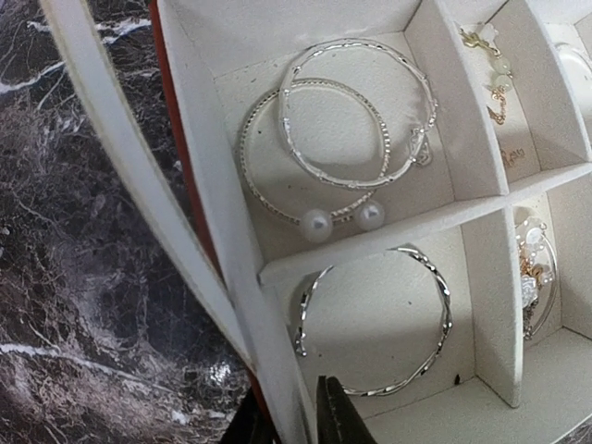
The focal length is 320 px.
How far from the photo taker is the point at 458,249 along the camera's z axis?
4.66 inches

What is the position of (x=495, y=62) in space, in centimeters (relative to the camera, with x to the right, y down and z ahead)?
(10.0, -7.8, 11.8)

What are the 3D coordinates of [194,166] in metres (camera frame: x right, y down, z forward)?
(-0.021, -0.013, 0.069)

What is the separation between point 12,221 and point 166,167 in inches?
4.09

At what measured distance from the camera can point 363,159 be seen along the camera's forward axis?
4.80 inches

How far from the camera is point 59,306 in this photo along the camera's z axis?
0.130 meters

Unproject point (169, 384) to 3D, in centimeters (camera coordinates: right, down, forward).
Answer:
(-5.5, 7.5, 12.8)

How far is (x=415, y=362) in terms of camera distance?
12.1 cm

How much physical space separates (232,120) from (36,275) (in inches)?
5.14

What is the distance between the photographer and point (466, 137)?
0.102 m

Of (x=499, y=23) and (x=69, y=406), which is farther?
(x=69, y=406)

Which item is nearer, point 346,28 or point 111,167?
point 346,28

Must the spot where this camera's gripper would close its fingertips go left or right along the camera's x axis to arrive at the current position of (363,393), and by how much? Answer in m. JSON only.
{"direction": "right", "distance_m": 0.031}

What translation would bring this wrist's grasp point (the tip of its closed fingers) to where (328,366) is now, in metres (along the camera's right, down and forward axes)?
(0.014, 0.006, 0.030)

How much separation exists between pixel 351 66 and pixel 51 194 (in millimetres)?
154

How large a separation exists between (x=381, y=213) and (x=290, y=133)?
0.047m

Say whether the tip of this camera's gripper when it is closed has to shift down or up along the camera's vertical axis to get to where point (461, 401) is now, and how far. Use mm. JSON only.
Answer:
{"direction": "down", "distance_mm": 23}

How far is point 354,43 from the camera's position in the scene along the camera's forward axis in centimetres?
11.5

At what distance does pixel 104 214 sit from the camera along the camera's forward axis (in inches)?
5.04

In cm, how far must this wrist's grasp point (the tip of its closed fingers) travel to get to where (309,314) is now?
3.5

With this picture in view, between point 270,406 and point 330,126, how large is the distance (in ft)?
0.331

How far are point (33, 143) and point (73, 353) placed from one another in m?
0.114

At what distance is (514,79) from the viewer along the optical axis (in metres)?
0.118

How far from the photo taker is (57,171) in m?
0.129
